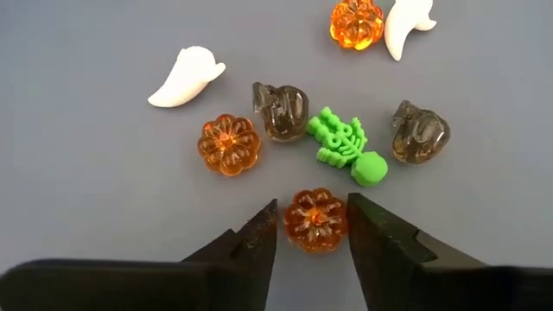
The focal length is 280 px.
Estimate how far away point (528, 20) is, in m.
0.131
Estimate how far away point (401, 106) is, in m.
0.107
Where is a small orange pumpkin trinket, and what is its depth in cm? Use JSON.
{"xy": [356, 17], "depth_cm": 11.6}
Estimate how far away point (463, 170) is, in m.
0.113
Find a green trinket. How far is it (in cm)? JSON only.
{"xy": [342, 139], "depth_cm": 10.2}
